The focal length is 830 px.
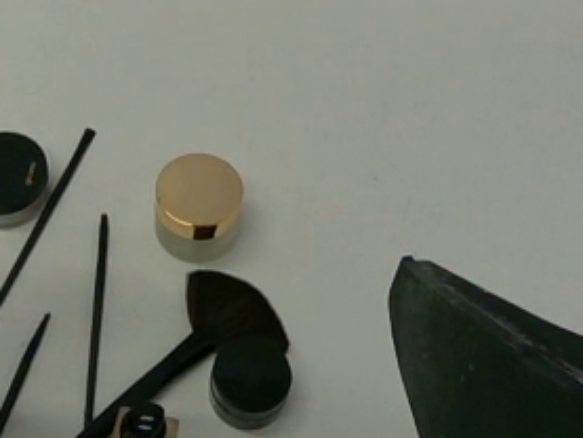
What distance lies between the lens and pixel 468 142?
2.058 feet

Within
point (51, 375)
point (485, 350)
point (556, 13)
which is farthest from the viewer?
point (556, 13)

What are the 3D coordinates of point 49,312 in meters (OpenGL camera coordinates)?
(-0.151, -0.059, -0.507)

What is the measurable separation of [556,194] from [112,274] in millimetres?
312

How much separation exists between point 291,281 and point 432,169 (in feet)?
0.454

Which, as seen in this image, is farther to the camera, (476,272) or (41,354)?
(476,272)

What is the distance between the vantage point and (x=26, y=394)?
0.479 metres

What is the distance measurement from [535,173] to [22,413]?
1.266 feet

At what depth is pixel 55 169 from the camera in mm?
560

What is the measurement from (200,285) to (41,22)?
0.852 feet

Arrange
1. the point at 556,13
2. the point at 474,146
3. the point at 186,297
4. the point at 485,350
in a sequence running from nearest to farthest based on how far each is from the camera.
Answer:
the point at 485,350 → the point at 186,297 → the point at 474,146 → the point at 556,13

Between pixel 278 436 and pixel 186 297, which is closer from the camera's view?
pixel 278 436

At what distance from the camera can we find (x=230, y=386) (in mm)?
472

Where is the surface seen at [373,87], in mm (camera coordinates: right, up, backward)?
(60, 100, -641)

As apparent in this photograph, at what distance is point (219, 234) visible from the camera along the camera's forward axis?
1.714 ft

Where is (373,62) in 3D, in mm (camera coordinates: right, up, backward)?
(61, 121, -654)

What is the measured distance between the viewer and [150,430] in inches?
15.49

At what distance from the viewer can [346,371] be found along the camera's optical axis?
0.521 m

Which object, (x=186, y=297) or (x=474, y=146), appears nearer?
(x=186, y=297)

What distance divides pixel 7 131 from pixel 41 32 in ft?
0.324

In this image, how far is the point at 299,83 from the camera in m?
0.632

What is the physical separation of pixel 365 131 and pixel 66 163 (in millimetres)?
217

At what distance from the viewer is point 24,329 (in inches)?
19.64
